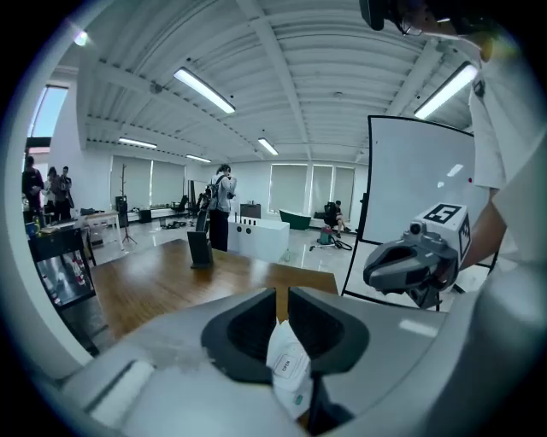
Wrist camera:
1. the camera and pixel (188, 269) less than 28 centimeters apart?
No.
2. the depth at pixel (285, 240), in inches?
About 97.3 inches.
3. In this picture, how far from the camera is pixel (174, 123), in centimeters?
About 222.9 centimeters.
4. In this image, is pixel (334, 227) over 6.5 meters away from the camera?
No.
